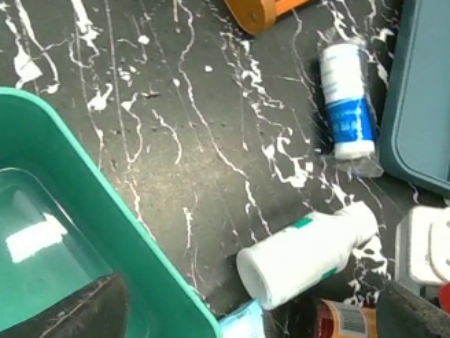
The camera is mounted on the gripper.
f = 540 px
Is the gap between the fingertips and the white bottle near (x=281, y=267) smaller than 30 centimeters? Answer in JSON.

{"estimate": true}

